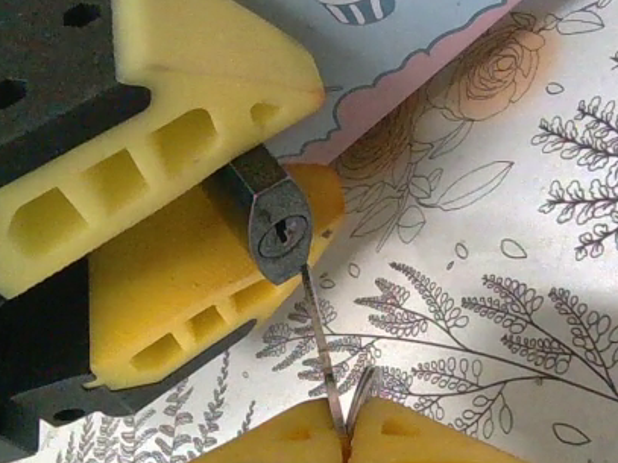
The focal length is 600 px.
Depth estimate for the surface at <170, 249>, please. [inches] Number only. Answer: 4.8
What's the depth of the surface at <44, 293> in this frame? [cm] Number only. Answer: 12.4
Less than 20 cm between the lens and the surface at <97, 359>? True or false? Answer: True.
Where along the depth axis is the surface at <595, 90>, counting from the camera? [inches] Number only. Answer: 4.6
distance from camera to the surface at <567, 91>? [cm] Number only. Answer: 12.2
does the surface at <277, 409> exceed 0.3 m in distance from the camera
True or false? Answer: False.
